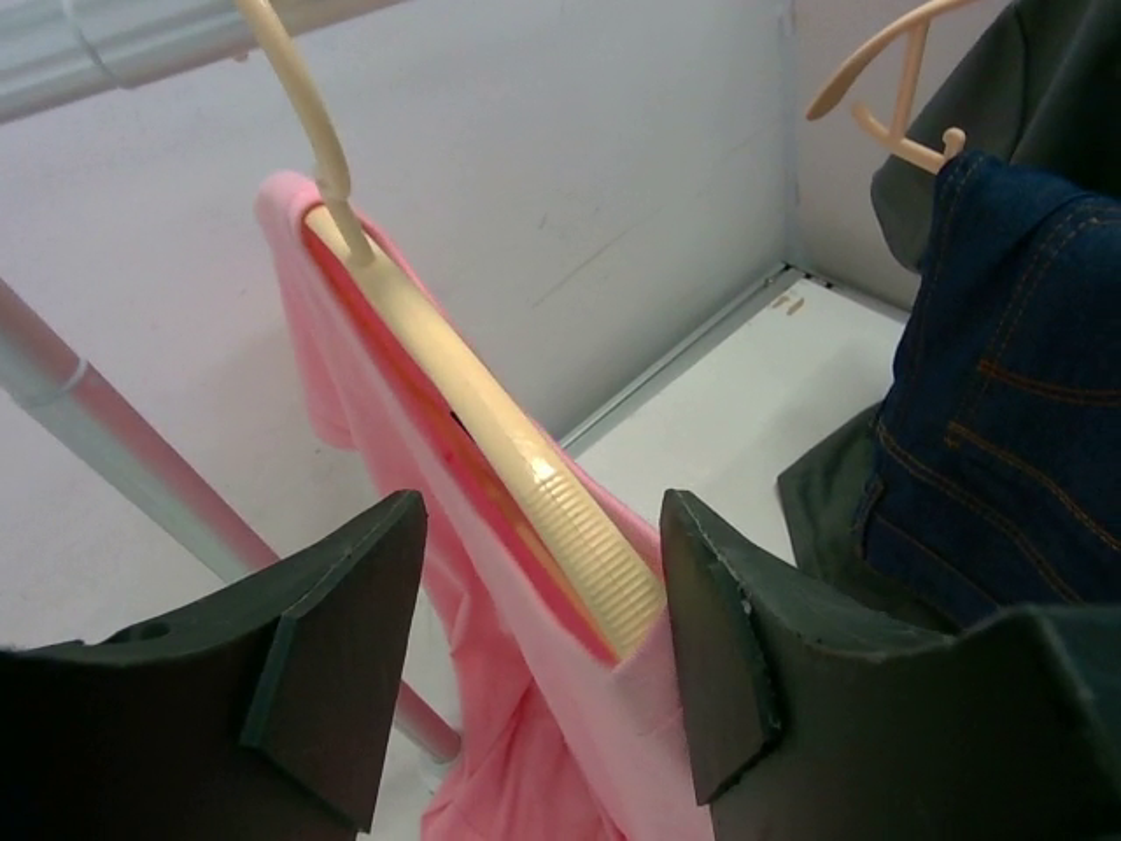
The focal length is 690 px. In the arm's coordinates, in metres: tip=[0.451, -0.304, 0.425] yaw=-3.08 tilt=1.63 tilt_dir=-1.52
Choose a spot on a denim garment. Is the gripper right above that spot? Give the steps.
Denim garment: at (990, 508)
Going straight down, the gripper lands at: (538, 505)
Gap right in the image ≈ 0.190 m
Gap up in the image ≈ 0.124 m
Image right, in the arm's axes = (cos(yaw), sin(yaw)) = (cos(-3.08), sin(-3.08)) = (-0.998, -0.062)
Image up, in the arm's axes = (-sin(yaw), cos(yaw)) = (0.062, -0.998)
Move = gap right * image right + gap up * image up = 0.190 * (-0.998, -0.062) + 0.124 * (0.062, -0.998) = (-0.182, -0.136) m
Goal = tip + move = (0.451, -0.304) + (-0.182, -0.136) = (0.269, -0.440) m
Distance to move = sqrt((-0.182)^2 + (-0.136)^2) = 0.227 m
Lined up (within 0.02 m)? 0.227 >= 0.02, so no
